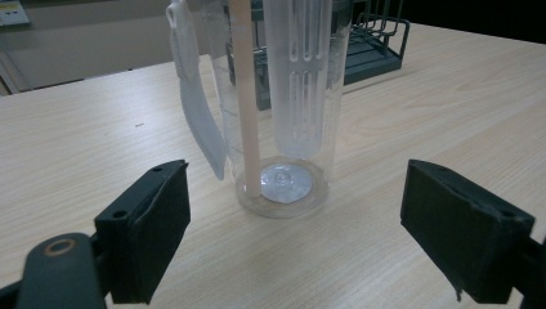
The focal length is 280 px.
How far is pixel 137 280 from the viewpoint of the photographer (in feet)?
0.22

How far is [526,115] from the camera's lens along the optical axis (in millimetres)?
278

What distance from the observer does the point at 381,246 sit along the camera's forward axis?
164 mm

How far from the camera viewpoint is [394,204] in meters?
0.19

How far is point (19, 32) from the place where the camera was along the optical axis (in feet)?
3.88

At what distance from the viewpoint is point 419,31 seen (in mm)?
559

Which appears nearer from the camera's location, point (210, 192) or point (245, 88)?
point (245, 88)

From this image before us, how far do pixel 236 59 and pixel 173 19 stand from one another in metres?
0.03

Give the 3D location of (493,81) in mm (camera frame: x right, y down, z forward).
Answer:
(275, -91, 346)

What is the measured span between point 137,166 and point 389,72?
340 mm

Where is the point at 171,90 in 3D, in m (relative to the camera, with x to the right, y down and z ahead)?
(-0.135, -0.086, 0.373)

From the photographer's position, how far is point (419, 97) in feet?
1.06

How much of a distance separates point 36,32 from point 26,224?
145.6cm

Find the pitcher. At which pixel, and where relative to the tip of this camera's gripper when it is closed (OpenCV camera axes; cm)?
(280, 108), offset (-0.6, -3.1, 3.0)

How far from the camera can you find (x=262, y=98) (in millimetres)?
141

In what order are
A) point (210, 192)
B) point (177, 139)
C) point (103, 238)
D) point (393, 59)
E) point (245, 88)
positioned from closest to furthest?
point (103, 238), point (245, 88), point (210, 192), point (177, 139), point (393, 59)

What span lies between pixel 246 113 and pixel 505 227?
0.373 feet

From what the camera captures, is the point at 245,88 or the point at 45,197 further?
the point at 45,197
